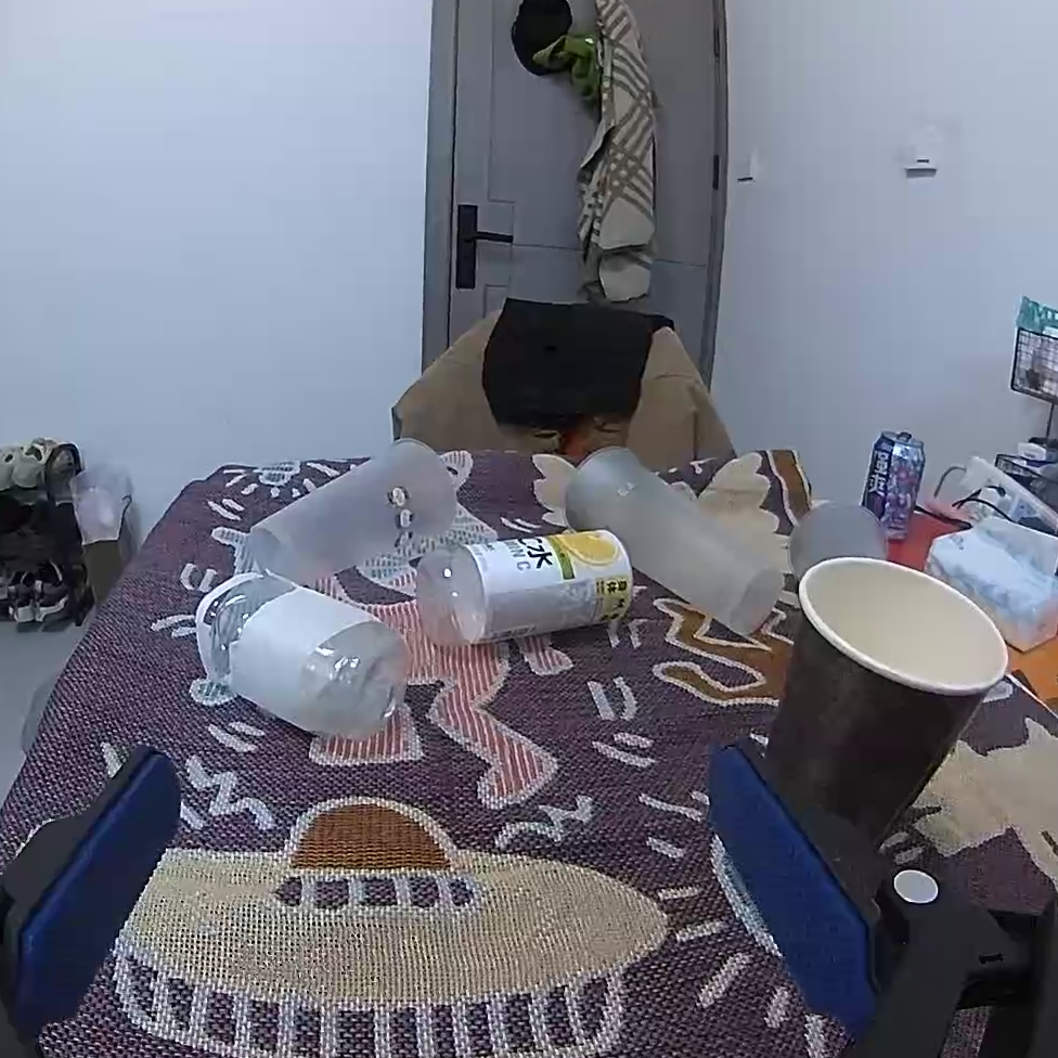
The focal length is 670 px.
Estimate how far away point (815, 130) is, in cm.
118.7
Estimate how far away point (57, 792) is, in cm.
26.6
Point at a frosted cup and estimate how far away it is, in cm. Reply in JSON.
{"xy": [353, 517], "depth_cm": 49.6}
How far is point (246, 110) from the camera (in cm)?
143.9
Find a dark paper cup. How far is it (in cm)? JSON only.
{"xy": [914, 639], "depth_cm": 22.0}
